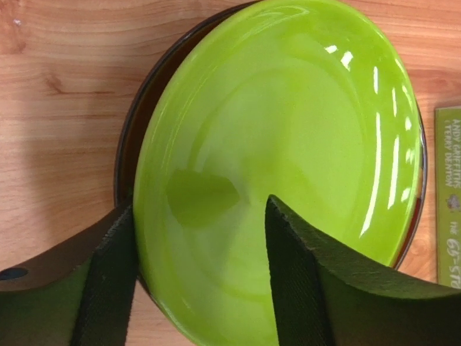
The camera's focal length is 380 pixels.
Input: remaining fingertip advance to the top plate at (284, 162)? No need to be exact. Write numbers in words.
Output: twenty-one millimetres
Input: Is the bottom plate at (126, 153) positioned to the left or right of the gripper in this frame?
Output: left
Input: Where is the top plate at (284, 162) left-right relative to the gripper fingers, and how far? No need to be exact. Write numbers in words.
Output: thirty-four millimetres to the right
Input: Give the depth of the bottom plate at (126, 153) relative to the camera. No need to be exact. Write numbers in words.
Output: one hundred fifty-four millimetres
